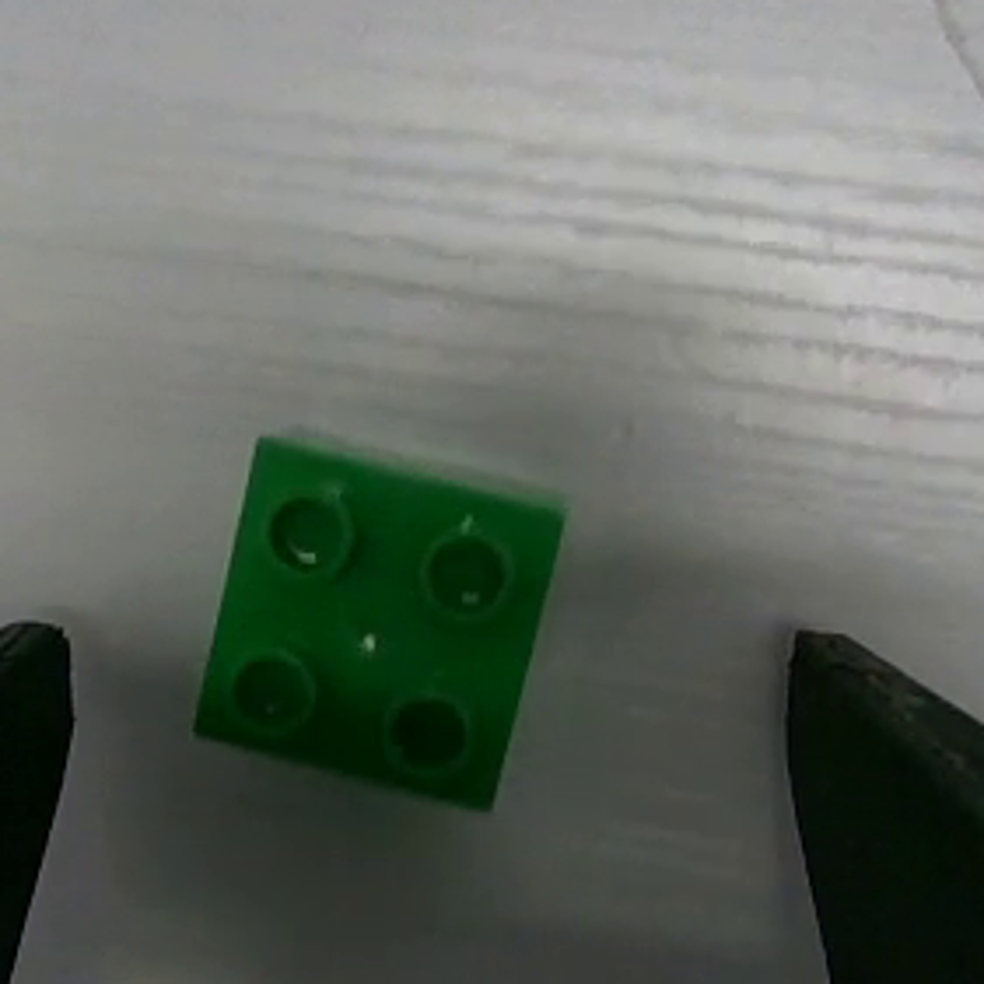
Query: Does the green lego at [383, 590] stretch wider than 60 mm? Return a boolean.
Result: False
